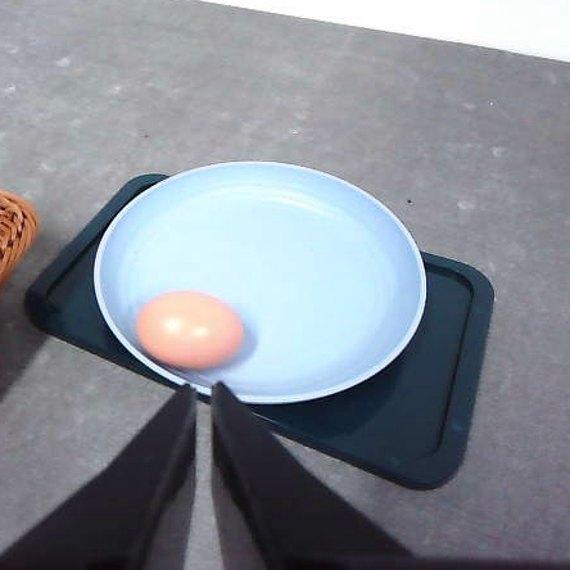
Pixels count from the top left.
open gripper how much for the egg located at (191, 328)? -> 41 mm.
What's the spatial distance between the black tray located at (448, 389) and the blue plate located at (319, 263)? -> 108 mm.
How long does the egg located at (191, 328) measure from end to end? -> 58 mm.
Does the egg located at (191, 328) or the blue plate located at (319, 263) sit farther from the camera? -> The blue plate.
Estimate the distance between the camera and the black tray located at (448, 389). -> 322 mm.
